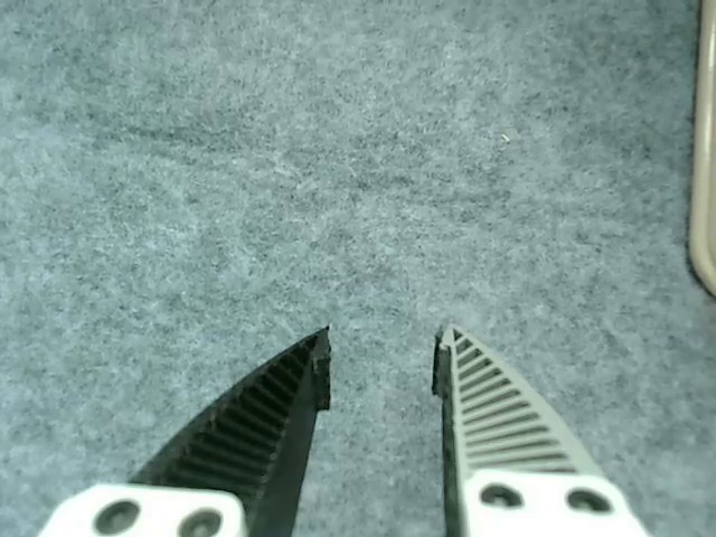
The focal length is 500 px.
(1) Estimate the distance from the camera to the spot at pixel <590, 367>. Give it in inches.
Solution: Approximately 5.3 inches
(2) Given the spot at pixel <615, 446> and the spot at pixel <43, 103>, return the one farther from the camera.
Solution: The spot at pixel <43, 103>
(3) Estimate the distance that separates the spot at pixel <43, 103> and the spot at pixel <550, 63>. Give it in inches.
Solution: Approximately 6.1 inches
